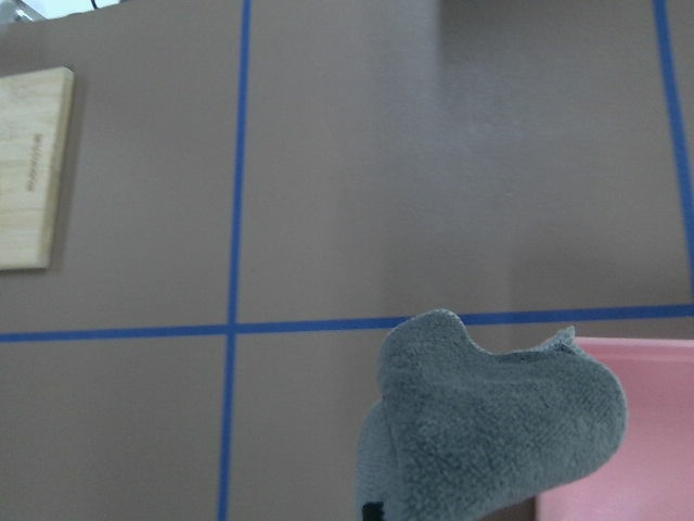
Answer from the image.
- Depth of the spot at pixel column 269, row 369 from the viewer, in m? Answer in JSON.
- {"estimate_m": 0.462}
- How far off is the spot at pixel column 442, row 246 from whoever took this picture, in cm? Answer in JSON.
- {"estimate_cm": 44.5}
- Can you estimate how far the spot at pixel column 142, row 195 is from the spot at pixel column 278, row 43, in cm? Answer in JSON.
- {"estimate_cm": 21.3}
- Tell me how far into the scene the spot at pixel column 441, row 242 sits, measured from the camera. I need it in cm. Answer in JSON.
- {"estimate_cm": 44.6}
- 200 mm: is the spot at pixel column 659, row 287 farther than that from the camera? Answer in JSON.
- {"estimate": true}
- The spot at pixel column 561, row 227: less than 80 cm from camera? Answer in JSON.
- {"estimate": true}
